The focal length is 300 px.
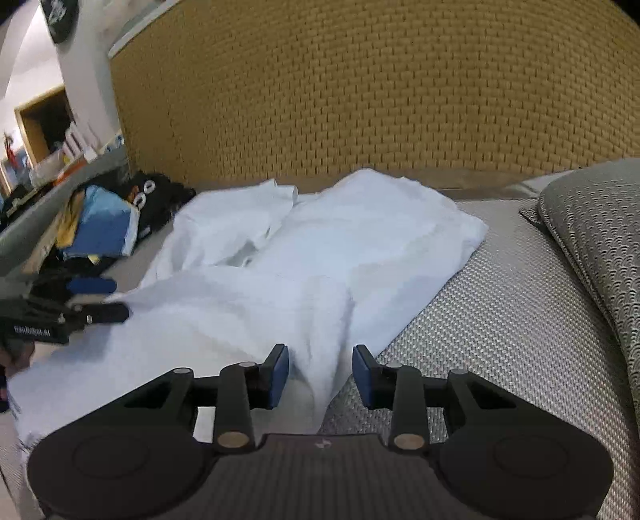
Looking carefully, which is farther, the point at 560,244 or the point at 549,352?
the point at 560,244

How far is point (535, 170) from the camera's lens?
1.035ft

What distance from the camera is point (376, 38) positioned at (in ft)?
0.96

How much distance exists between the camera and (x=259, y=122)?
417mm

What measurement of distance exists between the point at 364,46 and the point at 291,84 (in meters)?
0.12

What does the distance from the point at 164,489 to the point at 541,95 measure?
0.47 metres

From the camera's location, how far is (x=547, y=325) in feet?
0.50

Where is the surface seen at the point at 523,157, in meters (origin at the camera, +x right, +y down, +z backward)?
(0.274, -0.172, -0.316)

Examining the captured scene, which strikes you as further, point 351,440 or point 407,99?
point 407,99

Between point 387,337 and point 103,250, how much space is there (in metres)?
0.45

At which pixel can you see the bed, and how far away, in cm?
[500, 320], 16.6 cm

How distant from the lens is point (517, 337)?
0.15m

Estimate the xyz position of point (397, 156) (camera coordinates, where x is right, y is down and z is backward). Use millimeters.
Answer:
(100, -175, -378)

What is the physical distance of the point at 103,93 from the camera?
1.593ft

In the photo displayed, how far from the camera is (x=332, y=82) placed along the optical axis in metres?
0.35

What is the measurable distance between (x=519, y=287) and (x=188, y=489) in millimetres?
219

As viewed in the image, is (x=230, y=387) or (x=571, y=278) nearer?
(x=230, y=387)

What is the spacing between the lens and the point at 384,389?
0.305 ft
